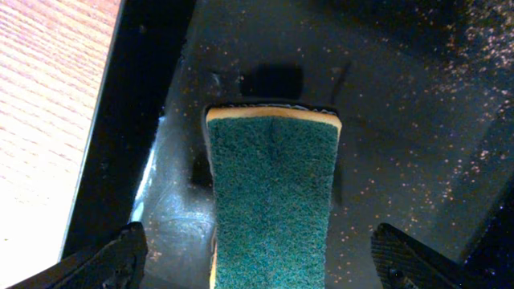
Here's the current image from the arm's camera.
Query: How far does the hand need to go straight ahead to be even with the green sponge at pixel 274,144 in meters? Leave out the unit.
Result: 0.019
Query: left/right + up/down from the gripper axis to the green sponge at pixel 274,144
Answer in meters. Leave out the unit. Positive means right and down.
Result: (+0.007, -0.029)
